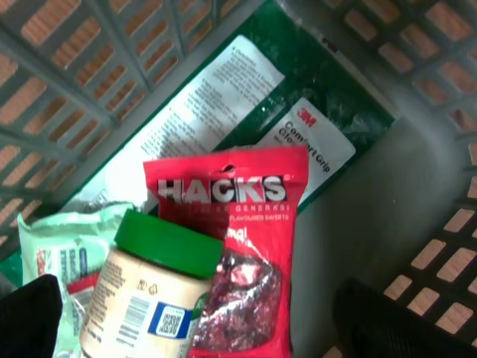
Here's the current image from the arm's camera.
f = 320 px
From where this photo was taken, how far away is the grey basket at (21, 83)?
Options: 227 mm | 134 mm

134 mm

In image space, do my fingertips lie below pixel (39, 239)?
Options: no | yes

yes

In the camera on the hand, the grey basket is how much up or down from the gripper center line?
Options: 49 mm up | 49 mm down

49 mm up

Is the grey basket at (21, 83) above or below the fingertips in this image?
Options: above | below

above

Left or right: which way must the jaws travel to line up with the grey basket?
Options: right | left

left

